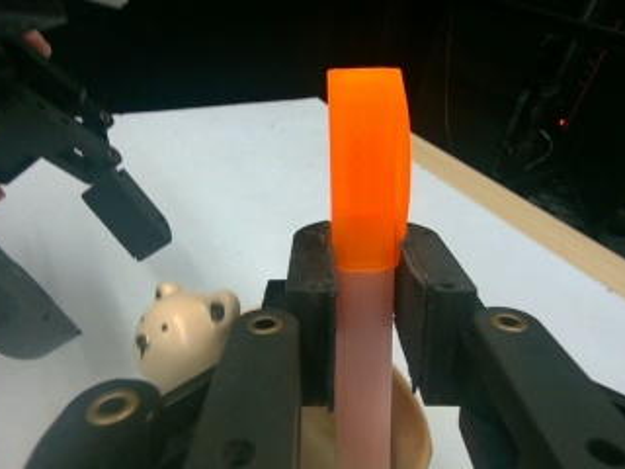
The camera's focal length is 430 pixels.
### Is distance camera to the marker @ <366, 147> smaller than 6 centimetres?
no

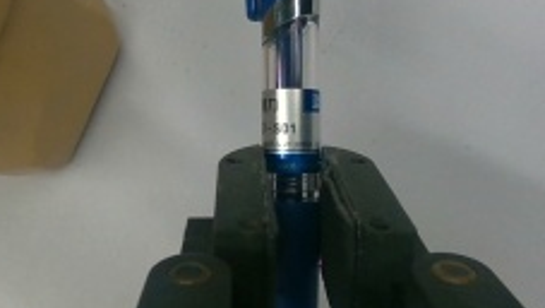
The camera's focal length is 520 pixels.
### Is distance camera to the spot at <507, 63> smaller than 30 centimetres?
yes

